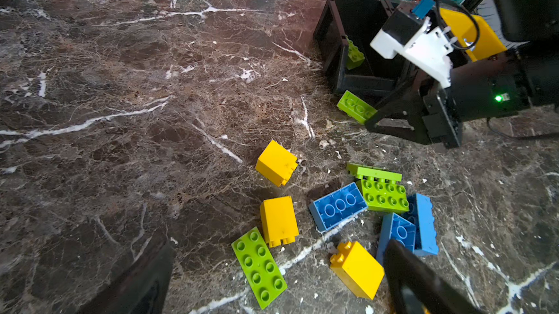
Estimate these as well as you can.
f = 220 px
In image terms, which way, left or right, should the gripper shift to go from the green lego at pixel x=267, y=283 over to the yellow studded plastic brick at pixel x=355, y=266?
Right.
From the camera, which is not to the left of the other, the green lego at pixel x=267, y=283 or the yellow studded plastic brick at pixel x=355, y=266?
The yellow studded plastic brick.
